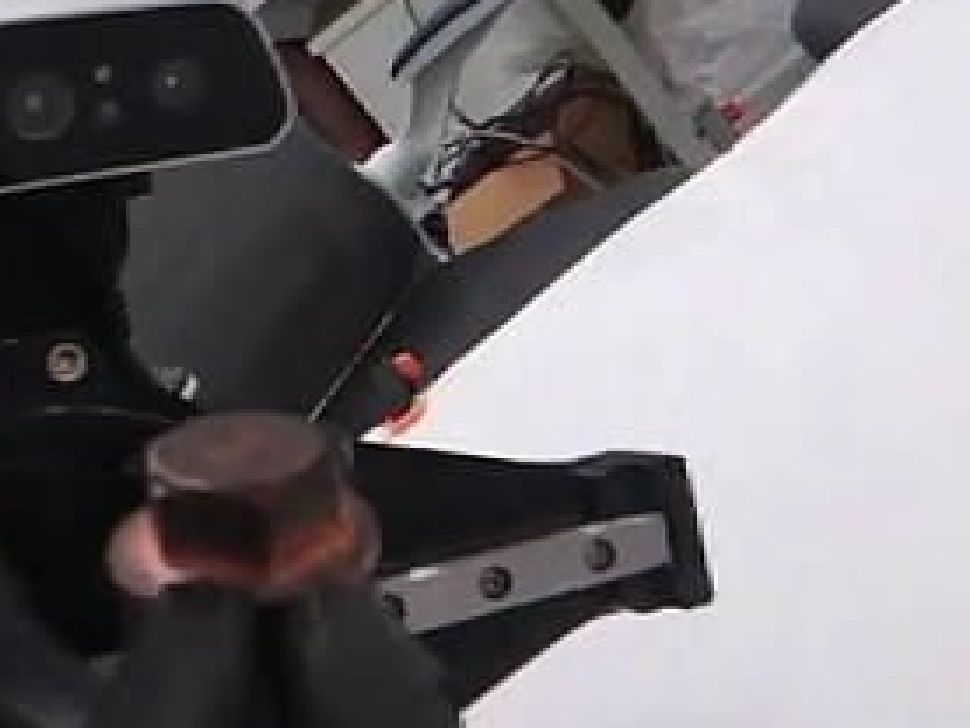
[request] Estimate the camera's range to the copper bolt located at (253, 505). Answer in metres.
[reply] 0.115 m, roughly.
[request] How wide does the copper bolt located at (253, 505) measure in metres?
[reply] Around 0.015 m, I'd say.
